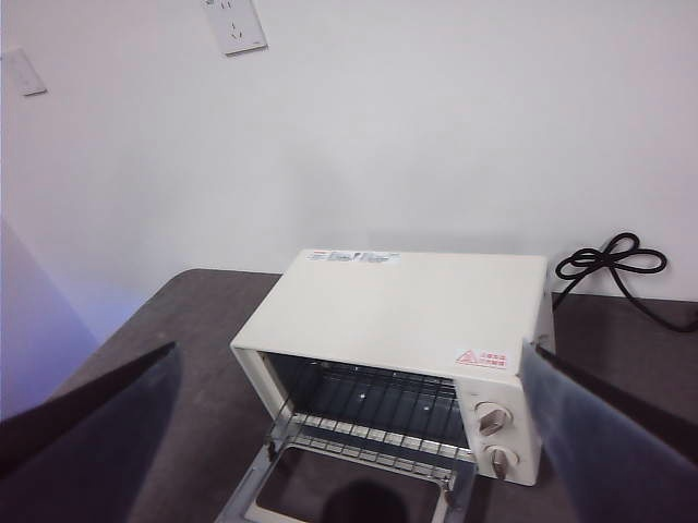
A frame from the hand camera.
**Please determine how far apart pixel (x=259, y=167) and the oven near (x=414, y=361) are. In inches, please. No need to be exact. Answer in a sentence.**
The distance from pixel (x=259, y=167) to the oven near (x=414, y=361) is 22 in.

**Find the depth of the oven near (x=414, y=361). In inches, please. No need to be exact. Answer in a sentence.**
The oven near (x=414, y=361) lies at roughly 20 in from the camera.

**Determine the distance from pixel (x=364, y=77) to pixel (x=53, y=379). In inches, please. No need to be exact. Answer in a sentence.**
The distance separating pixel (x=364, y=77) and pixel (x=53, y=379) is roughly 58 in.

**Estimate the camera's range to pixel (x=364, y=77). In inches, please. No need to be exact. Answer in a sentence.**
The estimated depth of pixel (x=364, y=77) from the camera is 29 in.

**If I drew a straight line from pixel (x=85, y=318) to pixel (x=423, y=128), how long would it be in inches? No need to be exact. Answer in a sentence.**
Going straight from pixel (x=85, y=318) to pixel (x=423, y=128) covers 55 in.

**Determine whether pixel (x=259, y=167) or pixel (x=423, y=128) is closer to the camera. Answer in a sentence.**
Between pixel (x=423, y=128) and pixel (x=259, y=167), the nearer to the camera turns out to be pixel (x=423, y=128).

